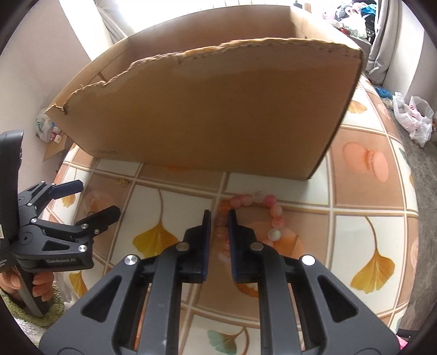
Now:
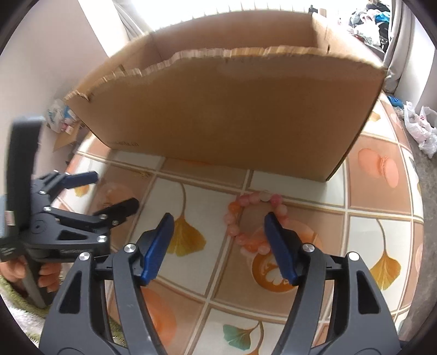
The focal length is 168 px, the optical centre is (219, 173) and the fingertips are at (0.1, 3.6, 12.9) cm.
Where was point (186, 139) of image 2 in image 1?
[158, 145]
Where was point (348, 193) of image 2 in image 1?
[333, 190]
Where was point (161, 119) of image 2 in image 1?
[131, 126]
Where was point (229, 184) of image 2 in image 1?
[205, 188]
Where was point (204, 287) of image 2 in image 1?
[185, 293]
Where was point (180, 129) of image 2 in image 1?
[150, 135]
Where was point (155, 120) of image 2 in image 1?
[126, 127]
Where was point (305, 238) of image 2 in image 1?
[285, 241]
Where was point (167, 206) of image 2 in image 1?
[146, 213]
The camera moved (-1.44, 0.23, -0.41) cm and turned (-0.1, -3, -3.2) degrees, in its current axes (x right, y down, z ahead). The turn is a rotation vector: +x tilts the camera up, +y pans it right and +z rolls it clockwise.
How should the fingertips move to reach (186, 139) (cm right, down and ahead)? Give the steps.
Same point in image 1: (158, 145)
Lens distortion: too large to triangulate
Estimated depth ~ 13.8 cm
Right of the camera = (x - centre x) * depth / focal length = (186 - 219) * 13.8 / 168 = -2.7 cm
Down from the camera = (y - centre y) * depth / focal length = (139 - 173) * 13.8 / 168 = -2.8 cm
Offset = (right, down, depth) - fingertips = (-2.7, -2.8, 13.8) - (0.1, 3.6, 12.9) = (-2.8, -6.4, 0.9) cm
Would the fingertips close on that exact spot? no
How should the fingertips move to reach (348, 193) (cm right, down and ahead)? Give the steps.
Same point in image 1: (333, 190)
Lens distortion: too large to triangulate
Estimated depth ~ 12.0 cm
Right of the camera ~ 11.8 cm
Down from the camera ~ 1.8 cm
Offset = (right, down, depth) - fingertips = (11.8, 1.8, 12.0) - (0.1, 3.6, 12.9) = (11.7, -1.8, -0.9) cm
Would the fingertips close on that exact spot? no
